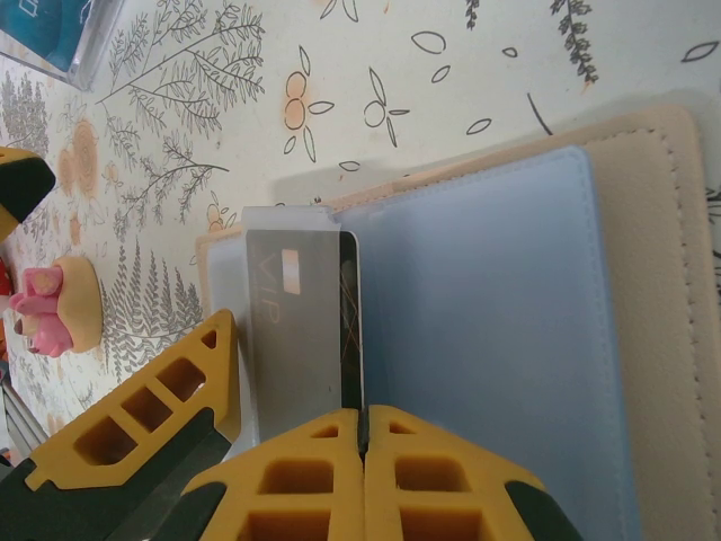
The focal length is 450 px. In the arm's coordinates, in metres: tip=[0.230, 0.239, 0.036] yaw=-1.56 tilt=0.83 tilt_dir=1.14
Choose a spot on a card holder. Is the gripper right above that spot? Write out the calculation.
Card holder: pixel (496, 316)
Spot straight below the gripper: (419, 403)
Gap right in the image ≈ 0.018 m
Gap up in the image ≈ 0.025 m
Image right, in the arm's axes = (cos(yaw), sin(yaw)) = (cos(-1.56), sin(-1.56)) = (0.011, -1.000)
Image up, in the arm's axes = (-sin(yaw), cos(yaw)) = (1.000, 0.011)
Move = gap right · image right + gap up · image up = 0.018 · (0.011, -1.000) + 0.025 · (1.000, 0.011) = (0.025, -0.018) m
Goal = tip + move = (0.230, 0.239) + (0.025, -0.018) = (0.255, 0.221) m
Length of the move = √(0.025² + (-0.018)²) = 0.031 m
Lined up (within 0.02 m)? 0.031 ≥ 0.02, so no
